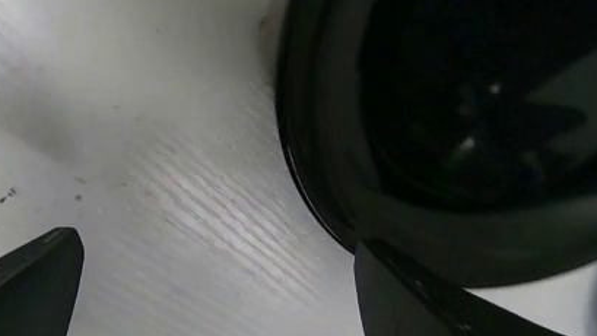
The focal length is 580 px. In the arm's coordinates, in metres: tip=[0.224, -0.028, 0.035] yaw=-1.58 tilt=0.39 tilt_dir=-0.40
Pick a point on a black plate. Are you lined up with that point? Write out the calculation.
Black plate: at (492, 73)
Going straight down, the gripper lands at: (204, 192)
Gap right in the image ≈ 0.079 m
Gap up in the image ≈ 0.037 m
Image right, in the arm's axes = (cos(yaw), sin(yaw)) = (cos(-1.58), sin(-1.58)) = (-0.009, -1.000)
Image up, in the arm's axes = (-sin(yaw), cos(yaw)) = (1.000, -0.009)
Move = gap right · image right + gap up · image up = 0.079 · (-0.009, -1.000) + 0.037 · (1.000, -0.009) = (0.036, -0.079) m
New position = tip + move = (0.224, -0.028) + (0.036, -0.079) = (0.260, -0.107) m
Distance to move = √(0.036² + (-0.079)²) = 0.087 m
Lined up (within 0.02 m)? 0.087 ≥ 0.02, so no
